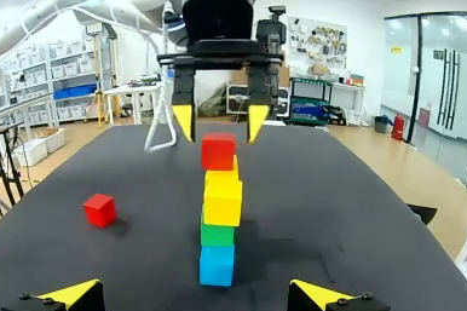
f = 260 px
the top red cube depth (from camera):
0.23 m
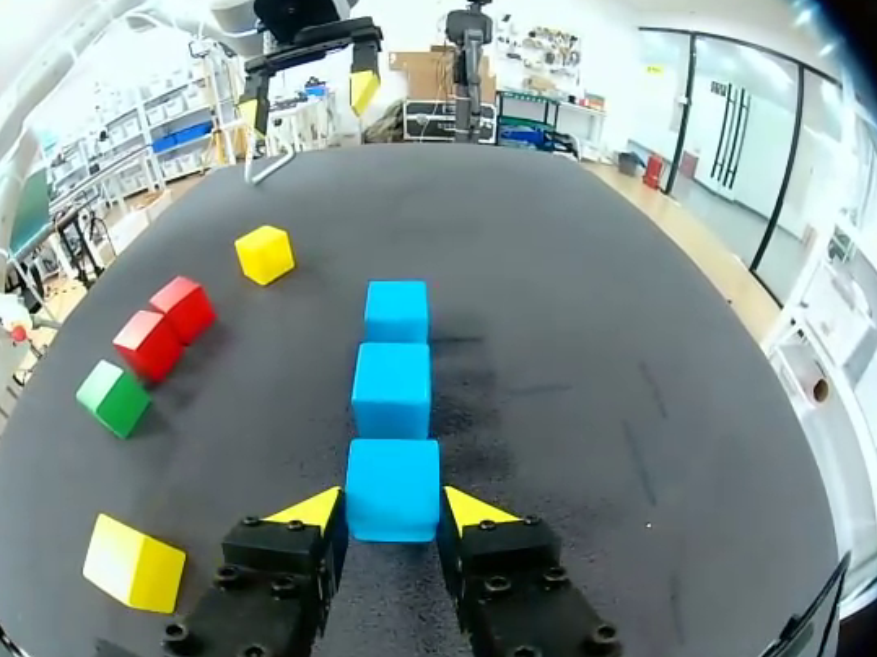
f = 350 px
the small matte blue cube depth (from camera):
0.10 m
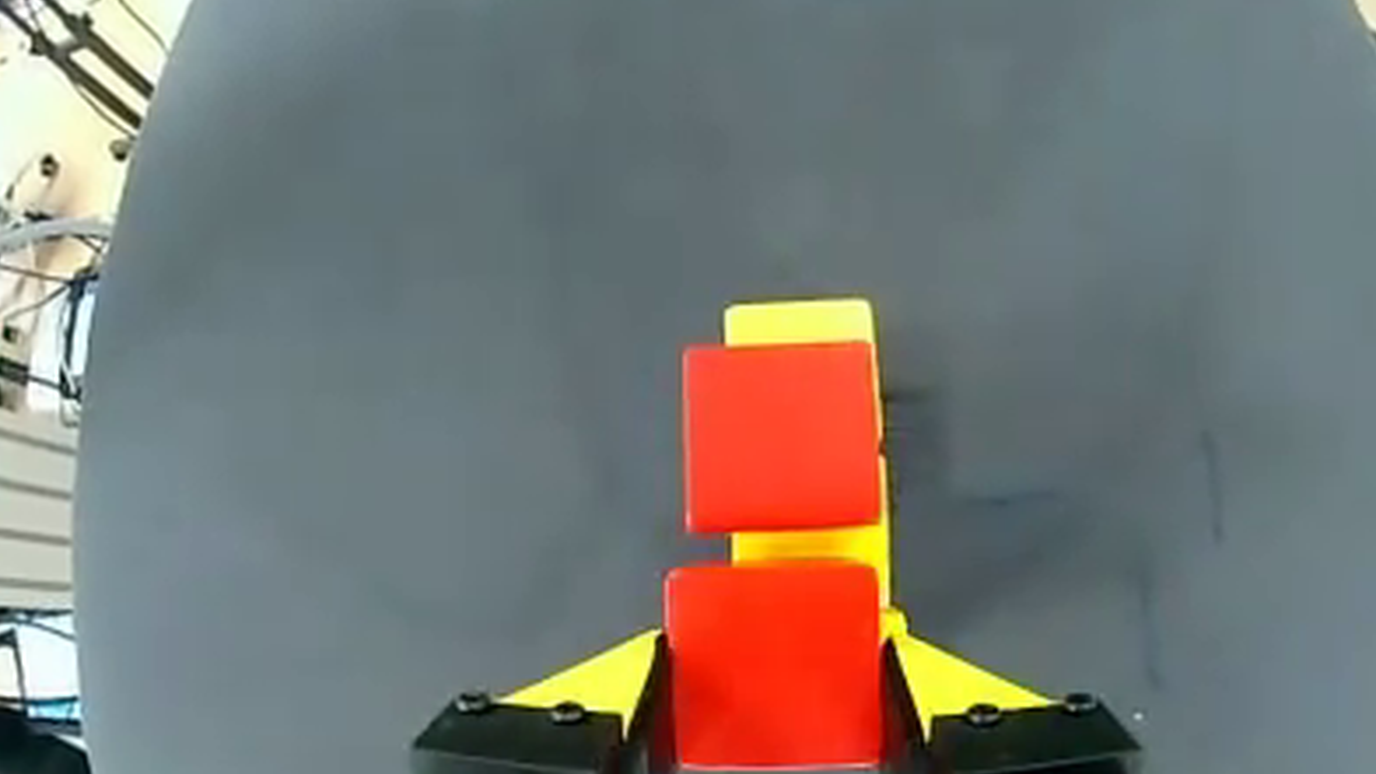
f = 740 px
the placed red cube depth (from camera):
0.11 m
